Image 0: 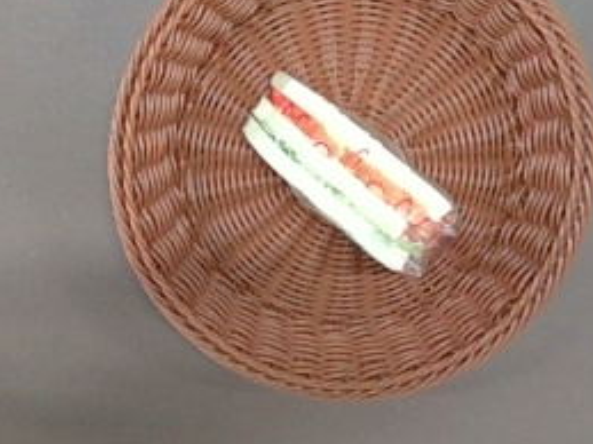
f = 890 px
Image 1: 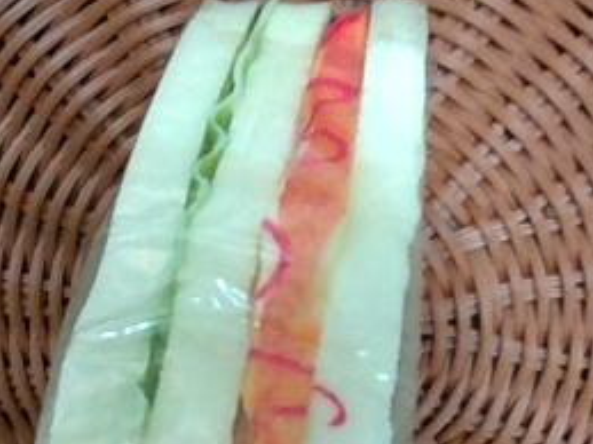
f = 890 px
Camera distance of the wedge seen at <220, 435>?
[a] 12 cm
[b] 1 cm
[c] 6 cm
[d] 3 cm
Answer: [a]
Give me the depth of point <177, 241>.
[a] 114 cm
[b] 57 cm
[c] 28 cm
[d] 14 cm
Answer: [d]
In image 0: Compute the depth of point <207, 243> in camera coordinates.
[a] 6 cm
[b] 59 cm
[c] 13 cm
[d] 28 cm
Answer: [b]
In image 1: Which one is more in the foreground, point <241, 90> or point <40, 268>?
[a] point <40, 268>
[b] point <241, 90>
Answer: [b]
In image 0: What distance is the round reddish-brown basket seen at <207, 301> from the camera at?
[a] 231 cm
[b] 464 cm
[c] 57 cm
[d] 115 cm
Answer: [c]
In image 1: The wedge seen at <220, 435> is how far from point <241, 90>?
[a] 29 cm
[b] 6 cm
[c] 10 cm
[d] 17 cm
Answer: [b]
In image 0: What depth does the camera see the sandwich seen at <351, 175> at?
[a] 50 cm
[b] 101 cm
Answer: [a]
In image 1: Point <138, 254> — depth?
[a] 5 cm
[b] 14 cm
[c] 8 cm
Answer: [b]
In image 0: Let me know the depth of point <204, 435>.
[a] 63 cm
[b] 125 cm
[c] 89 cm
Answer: [a]
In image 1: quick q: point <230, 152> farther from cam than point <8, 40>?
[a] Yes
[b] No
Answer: [b]
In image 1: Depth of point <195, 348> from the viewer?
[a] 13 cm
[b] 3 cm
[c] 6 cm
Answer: [a]
